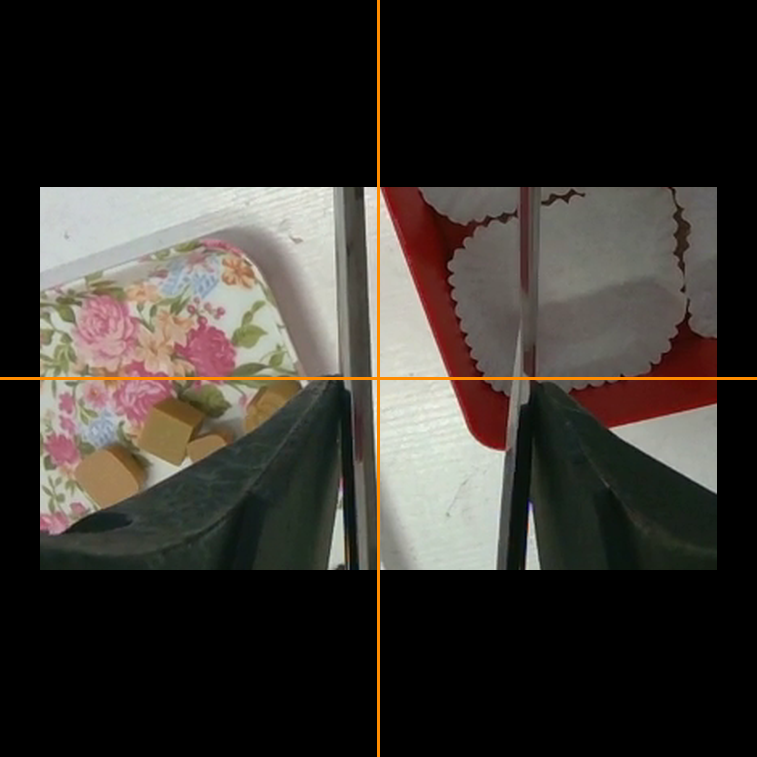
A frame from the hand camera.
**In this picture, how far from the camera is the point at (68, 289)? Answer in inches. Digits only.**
11.8

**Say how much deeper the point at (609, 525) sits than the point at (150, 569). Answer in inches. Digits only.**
0.9

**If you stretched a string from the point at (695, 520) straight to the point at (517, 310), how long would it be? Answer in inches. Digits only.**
7.4

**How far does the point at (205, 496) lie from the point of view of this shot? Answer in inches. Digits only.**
3.4

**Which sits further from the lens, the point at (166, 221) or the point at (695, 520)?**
point at (166, 221)

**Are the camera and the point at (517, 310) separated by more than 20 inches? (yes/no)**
No

